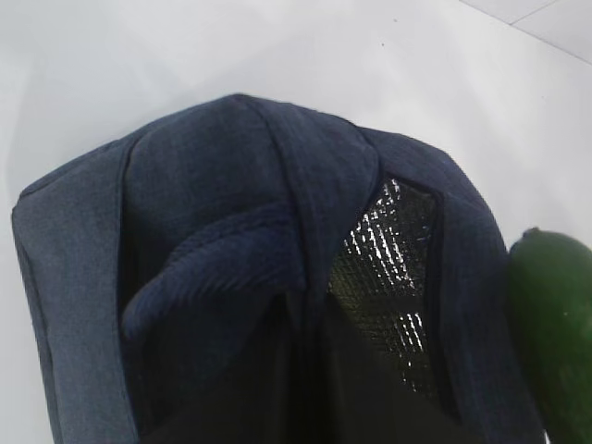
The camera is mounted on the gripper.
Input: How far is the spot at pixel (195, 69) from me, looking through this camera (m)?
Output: 0.317 metres
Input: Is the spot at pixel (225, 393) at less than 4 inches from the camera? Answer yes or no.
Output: yes
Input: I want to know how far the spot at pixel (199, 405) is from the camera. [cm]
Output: 7.1 centimetres
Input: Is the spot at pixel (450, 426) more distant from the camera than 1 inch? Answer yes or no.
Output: yes
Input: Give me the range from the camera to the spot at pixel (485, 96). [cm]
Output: 47.5 centimetres
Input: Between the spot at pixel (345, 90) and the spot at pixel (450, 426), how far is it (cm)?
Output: 34.3 centimetres
